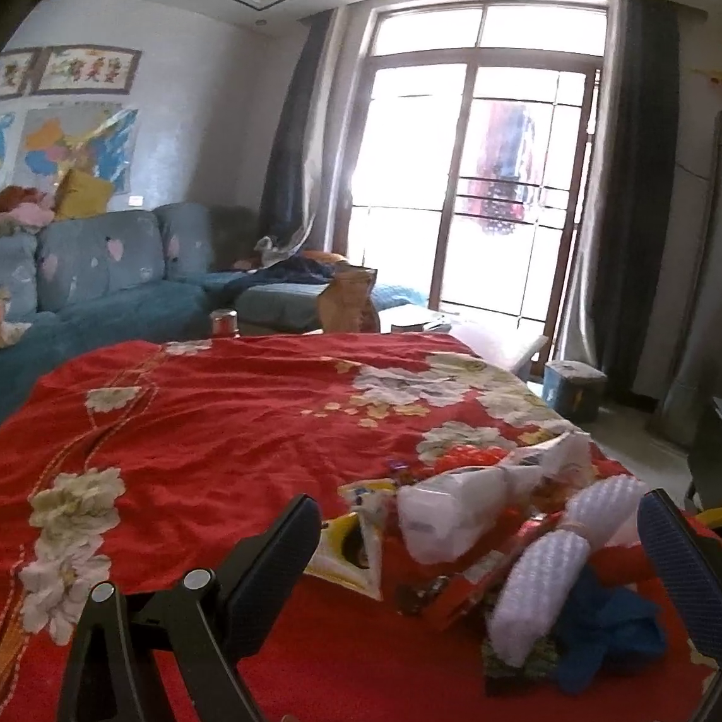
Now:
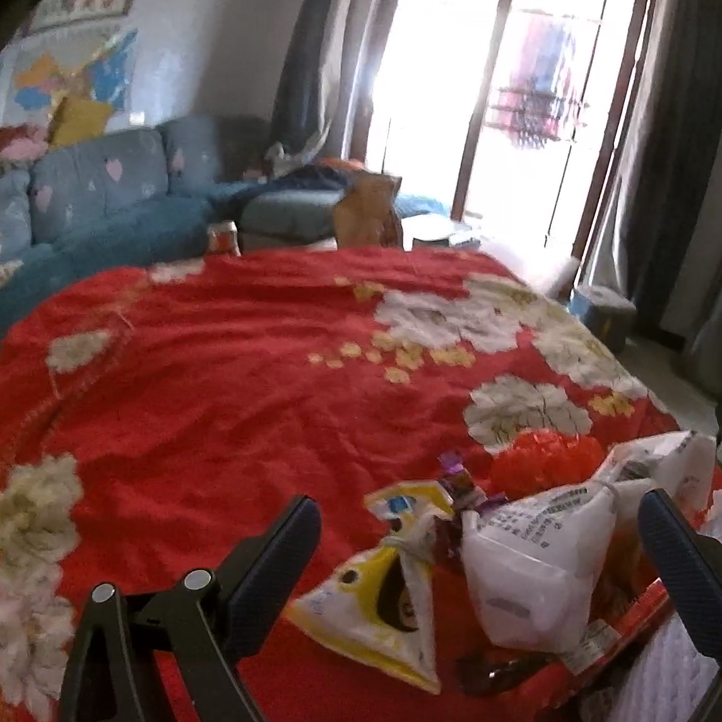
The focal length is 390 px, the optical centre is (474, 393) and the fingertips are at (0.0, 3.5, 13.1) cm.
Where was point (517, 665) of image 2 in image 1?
[437, 586]
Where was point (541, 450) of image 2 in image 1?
[461, 455]
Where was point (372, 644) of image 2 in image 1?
[336, 569]
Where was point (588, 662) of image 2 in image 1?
[481, 575]
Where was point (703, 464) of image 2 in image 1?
[581, 453]
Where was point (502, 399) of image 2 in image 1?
[447, 436]
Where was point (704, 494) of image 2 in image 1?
[586, 475]
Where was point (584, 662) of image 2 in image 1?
[479, 575]
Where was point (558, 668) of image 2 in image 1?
[461, 581]
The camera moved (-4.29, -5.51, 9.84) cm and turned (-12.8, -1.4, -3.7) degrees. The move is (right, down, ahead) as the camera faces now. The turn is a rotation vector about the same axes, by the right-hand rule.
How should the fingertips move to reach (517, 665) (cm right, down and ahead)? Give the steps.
Same point in image 1: (437, 586)
Lens distortion: too large to triangulate
Depth by eye ≈ 14.3 cm
Right of the camera ≈ 2.0 cm
Down from the camera ≈ 12.2 cm
From the fingertips = (right, down, depth) - fingertips = (2.0, 12.2, 14.3) - (0.0, 3.5, 13.1) = (2.0, 8.7, 1.2) cm
Between the fingers? no
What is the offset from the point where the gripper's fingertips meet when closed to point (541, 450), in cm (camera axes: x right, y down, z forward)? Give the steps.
Same point in image 1: (461, 455)
Lens distortion: small
Corrected for the turn = (461, 455) rotated by (12.8, 1.4, 3.7) degrees = (470, 367)
Disparity in y = 367 - 450 = -83 px
Pixels from centre = 367 - 393 = -26 px
Depth = (focal length × move down - pixels from centre × move ahead) / disparity = (390 × (-5.51) - (-26) × 9.84) / (-83) = (-2148.9 - (-255.84)) / (-83) = -1893.06 / (-83) = 22.8 cm
Right of the camera = (x - centre x) × depth / focal length = (541 - 474) × 22.8 / 390 = 3.9 cm
Down from the camera = (y - centre y) × depth / focal length = (450 - 393) × 22.8 / 390 = 3.3 cm
From the fingertips = (right, down, depth) - fingertips = (3.9, 3.3, 22.8) - (0.0, 3.5, 13.1) = (3.9, -0.2, 9.7) cm
Between the fingers? no
